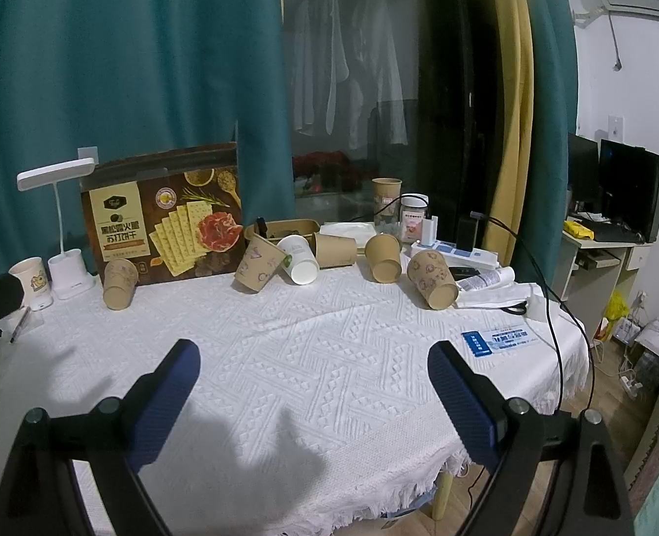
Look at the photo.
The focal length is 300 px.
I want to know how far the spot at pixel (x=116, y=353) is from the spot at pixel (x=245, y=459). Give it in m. about 0.267 meters
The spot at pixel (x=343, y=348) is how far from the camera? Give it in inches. about 15.7 inches
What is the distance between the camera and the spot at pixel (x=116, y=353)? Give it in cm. about 35.2 centimeters
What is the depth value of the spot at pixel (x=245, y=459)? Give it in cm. about 24.1 centimeters
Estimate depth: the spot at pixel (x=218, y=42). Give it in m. about 0.478 meters
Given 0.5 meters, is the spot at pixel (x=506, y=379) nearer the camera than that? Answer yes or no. yes
